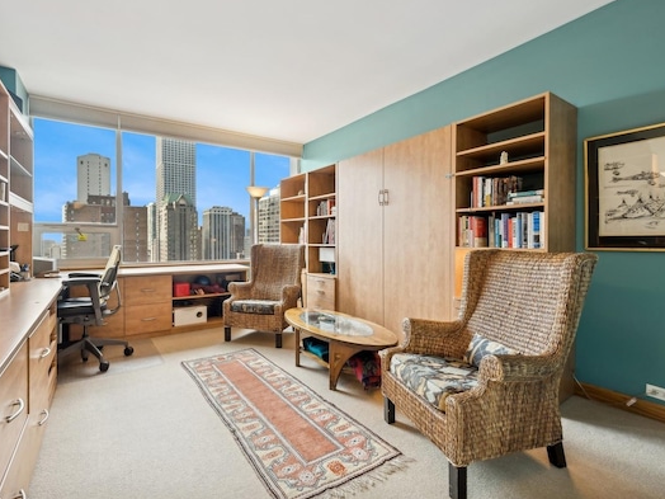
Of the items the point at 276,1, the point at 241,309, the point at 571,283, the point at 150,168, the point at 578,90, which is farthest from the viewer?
the point at 150,168

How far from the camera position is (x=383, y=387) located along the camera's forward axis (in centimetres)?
213

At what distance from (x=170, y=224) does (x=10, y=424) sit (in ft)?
12.6

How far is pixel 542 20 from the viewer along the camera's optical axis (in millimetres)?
2621

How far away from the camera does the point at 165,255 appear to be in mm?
4554

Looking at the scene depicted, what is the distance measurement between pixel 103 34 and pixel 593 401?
15.2 feet

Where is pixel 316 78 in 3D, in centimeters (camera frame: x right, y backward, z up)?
(-18, -337, 176)

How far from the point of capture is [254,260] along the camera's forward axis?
411 centimetres

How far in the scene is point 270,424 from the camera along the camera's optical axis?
204 centimetres

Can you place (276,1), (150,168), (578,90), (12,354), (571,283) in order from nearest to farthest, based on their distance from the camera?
(12,354)
(571,283)
(276,1)
(578,90)
(150,168)

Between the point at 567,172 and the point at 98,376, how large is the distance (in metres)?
4.00

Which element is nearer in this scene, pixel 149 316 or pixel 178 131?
pixel 149 316

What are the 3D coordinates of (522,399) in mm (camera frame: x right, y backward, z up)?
(886, -1683, -708)

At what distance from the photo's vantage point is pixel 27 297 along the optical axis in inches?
80.9

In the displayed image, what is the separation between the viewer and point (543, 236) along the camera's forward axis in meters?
2.40

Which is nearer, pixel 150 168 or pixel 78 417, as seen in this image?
pixel 78 417

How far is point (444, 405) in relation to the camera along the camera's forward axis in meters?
1.62

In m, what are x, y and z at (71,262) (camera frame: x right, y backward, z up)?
(-3.23, -3.81, -0.16)

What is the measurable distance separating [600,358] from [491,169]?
1.57 metres

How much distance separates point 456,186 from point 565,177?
28.5 inches

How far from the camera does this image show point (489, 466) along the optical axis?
1780 millimetres

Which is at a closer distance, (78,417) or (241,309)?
(78,417)

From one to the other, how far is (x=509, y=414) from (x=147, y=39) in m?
3.54
